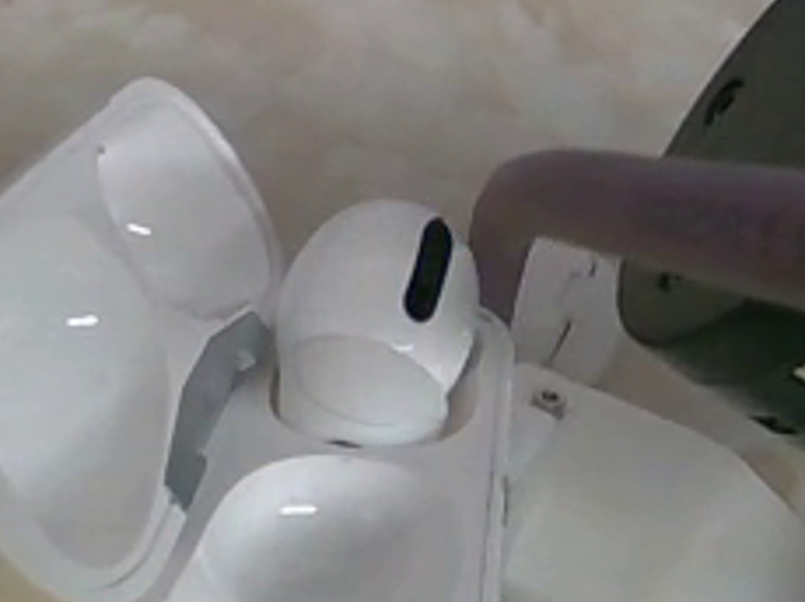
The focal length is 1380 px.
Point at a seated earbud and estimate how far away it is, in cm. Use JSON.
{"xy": [379, 299], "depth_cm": 9.8}
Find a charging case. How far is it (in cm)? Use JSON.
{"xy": [50, 442], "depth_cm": 7.6}
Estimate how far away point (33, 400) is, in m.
0.077
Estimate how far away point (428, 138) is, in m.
0.428
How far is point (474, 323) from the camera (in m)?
0.104
